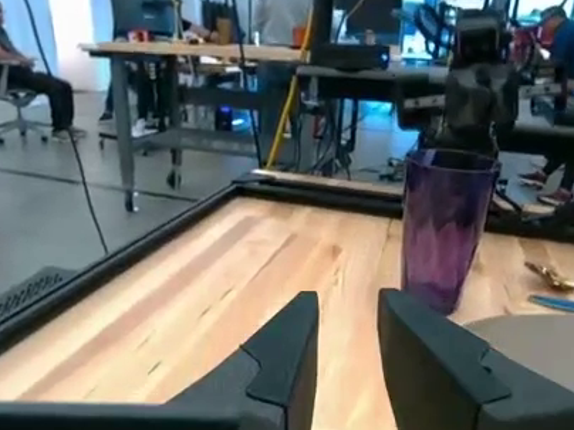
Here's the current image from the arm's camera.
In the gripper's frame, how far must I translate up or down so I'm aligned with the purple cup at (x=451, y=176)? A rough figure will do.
Down by 4 cm.
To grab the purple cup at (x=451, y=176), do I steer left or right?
Right.
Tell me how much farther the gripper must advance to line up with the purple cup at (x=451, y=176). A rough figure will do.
31 cm.
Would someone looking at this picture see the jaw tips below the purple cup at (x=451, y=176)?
Yes.
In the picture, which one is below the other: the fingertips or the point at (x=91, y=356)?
The point at (x=91, y=356).
